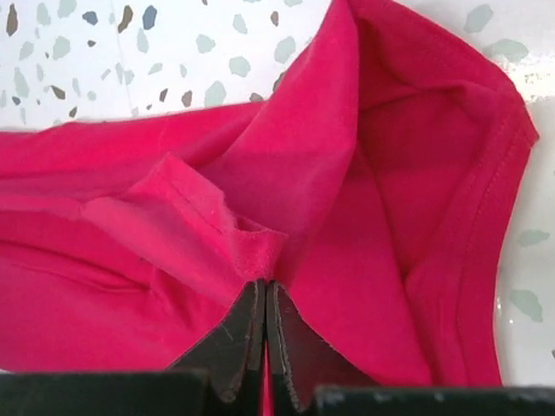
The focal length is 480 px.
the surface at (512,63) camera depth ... 23.0 centimeters.
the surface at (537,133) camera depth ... 22.5 centimeters.
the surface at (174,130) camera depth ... 32.1 centimeters.
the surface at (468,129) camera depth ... 23.5 centimeters.
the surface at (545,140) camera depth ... 22.6 centimeters.
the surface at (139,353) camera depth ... 35.5 centimeters.
